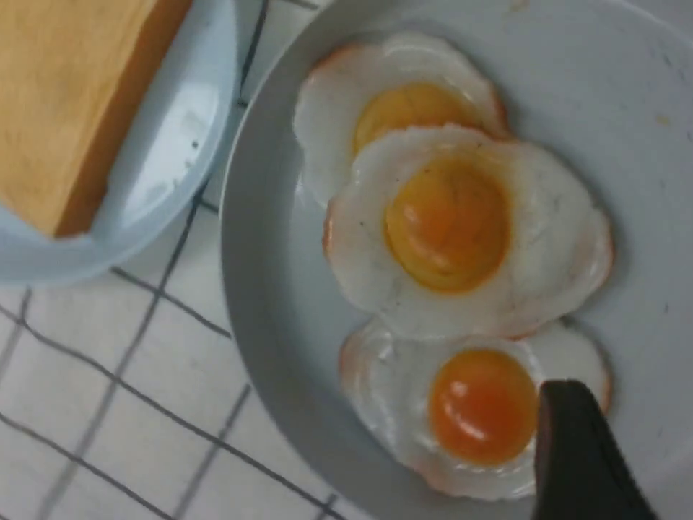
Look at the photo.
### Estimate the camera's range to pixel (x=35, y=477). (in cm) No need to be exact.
27 cm

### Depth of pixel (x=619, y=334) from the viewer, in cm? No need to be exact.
20 cm

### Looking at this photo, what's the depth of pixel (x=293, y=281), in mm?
233 mm

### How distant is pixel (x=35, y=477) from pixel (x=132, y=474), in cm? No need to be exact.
4 cm

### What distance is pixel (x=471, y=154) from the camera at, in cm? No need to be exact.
20 cm

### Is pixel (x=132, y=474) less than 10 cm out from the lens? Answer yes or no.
no

